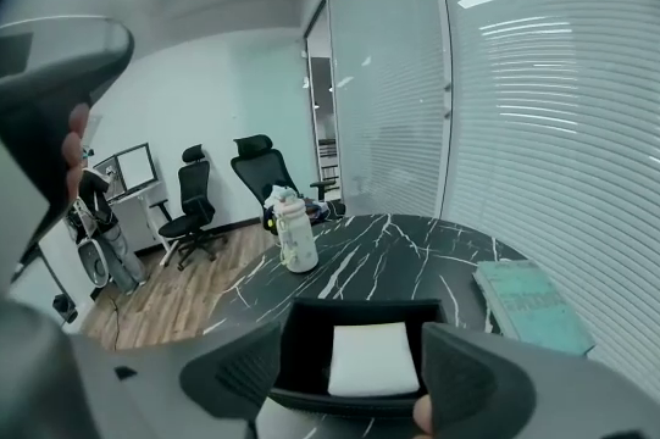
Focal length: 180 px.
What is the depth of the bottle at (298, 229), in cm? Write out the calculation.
True size ~ 6.7 cm
Opposite edges: (279, 234), (310, 227)
Size in pixels = sqrt((310 - 279)**2 + (234 - 227)**2) = 32 px
Distance from the camera = focal length * true size / size in pixels = 180 * 6.7 / 32 = 37.7 cm
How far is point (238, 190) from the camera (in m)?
2.15
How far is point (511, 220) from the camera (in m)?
0.44
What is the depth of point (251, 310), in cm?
33.6
